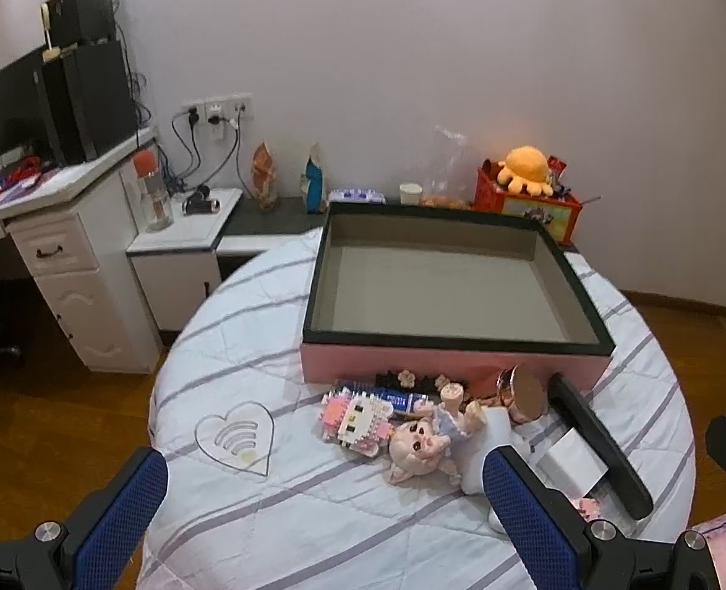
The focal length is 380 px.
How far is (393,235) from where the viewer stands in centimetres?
48.5

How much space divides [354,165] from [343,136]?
11.2 centimetres

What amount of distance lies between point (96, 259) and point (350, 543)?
100.8cm

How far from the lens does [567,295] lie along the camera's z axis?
383 mm

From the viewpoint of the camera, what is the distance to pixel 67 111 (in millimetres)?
748

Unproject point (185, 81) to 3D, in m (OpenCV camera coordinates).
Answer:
(-0.568, -0.749, 1.048)

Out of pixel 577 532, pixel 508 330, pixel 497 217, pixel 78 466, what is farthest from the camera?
pixel 78 466

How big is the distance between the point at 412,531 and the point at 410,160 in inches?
47.84

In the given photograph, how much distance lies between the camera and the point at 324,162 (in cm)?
126.1

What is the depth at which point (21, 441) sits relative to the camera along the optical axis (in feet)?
2.883

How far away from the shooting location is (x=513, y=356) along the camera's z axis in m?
0.293

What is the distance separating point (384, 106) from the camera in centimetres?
114.0

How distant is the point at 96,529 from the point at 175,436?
23.6 centimetres

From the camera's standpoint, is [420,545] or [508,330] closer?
[420,545]

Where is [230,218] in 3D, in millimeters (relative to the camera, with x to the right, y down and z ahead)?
(-429, -261, 1192)

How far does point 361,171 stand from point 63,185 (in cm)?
94.1

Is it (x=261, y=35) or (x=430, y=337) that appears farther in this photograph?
(x=261, y=35)

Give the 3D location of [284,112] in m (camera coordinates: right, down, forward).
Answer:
(-0.244, -0.612, 1.148)

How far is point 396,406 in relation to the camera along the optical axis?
0.950 feet

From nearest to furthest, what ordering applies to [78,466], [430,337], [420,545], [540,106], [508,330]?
[420,545]
[430,337]
[508,330]
[78,466]
[540,106]

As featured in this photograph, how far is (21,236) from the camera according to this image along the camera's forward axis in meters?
0.755

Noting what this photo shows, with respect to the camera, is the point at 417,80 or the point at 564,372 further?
the point at 417,80

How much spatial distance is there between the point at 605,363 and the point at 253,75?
4.029 feet
